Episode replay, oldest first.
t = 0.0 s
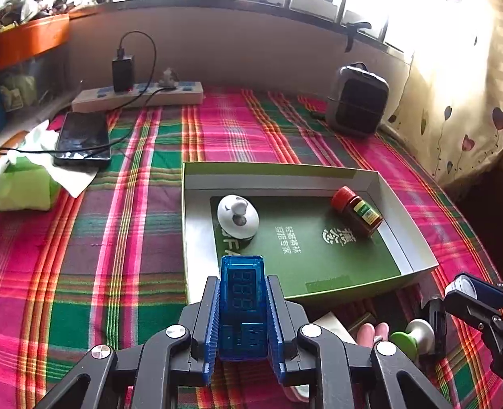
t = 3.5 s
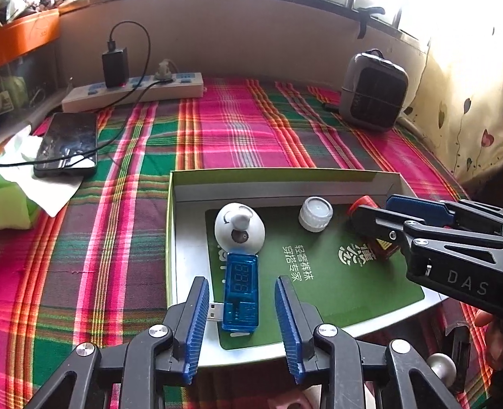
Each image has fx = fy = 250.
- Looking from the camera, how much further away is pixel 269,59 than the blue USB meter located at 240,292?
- Around 13.2 inches.
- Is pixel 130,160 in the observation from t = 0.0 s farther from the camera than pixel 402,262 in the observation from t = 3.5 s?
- Yep.
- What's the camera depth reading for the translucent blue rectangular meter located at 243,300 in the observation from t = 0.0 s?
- Around 4.5 inches.
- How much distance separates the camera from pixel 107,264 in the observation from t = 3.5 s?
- Around 6.4 inches.
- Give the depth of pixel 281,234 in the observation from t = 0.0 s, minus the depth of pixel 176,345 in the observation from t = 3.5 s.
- 6.4 inches.
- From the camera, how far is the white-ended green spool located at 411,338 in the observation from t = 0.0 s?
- Around 5.5 inches.
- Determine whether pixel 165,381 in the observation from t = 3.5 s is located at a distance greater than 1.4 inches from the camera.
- Yep.
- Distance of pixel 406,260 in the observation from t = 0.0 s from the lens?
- Around 9.3 inches.
